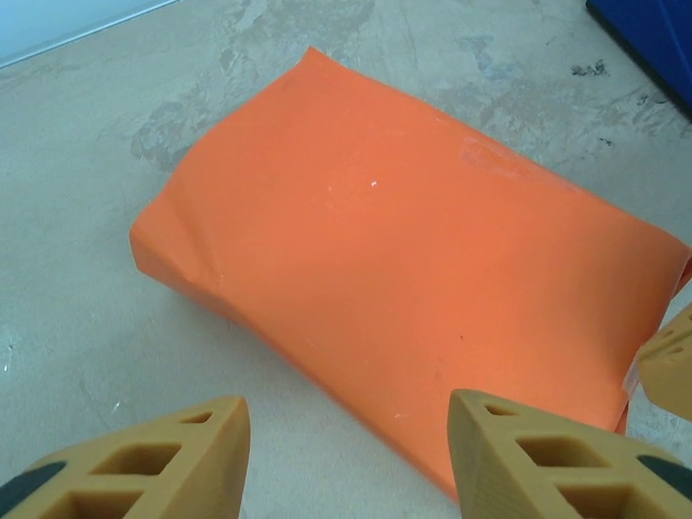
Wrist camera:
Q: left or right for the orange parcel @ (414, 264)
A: right
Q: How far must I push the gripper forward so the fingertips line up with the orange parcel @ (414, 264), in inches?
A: 3.8 inches
